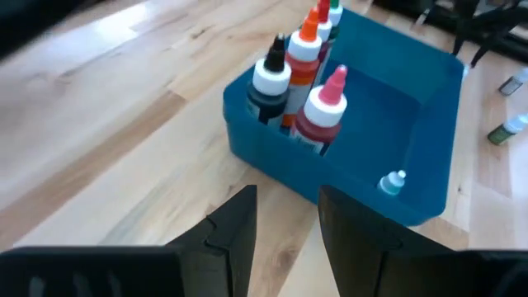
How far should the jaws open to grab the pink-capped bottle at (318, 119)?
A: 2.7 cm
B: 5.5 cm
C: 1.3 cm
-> A
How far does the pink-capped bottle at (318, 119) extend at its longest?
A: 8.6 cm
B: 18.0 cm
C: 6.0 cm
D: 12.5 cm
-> C
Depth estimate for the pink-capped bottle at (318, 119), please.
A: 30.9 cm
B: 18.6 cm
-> B
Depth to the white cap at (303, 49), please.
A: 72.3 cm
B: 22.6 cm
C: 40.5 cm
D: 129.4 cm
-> B
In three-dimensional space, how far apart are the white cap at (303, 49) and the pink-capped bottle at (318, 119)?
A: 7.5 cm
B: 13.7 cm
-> A
